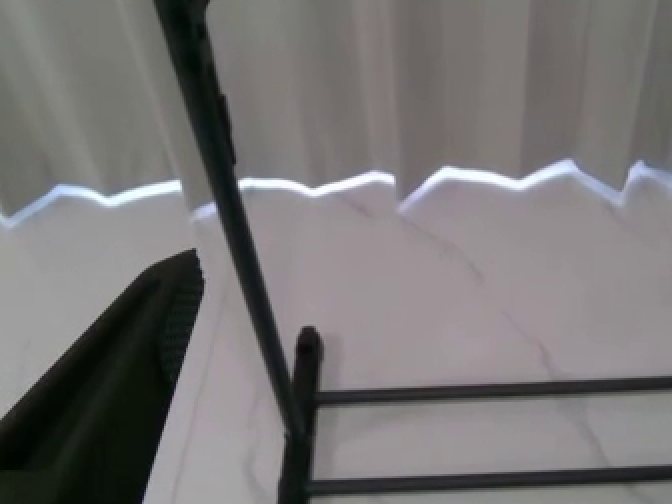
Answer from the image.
Can you tell how far pixel [369, 113] is from the camera?
[1] 63.8 centimetres
[2] 124.3 centimetres
[3] 242.0 centimetres
[2]
Please tell me the depth of pixel [211, 111] as seen from the camera.
[1] 50.3 centimetres
[2] 109.7 centimetres
[1]
Could you estimate how far pixel [15, 59] is from the camera?
[1] 657.8 centimetres
[2] 214.5 centimetres
[3] 122.5 centimetres
[4] 375.6 centimetres
[3]
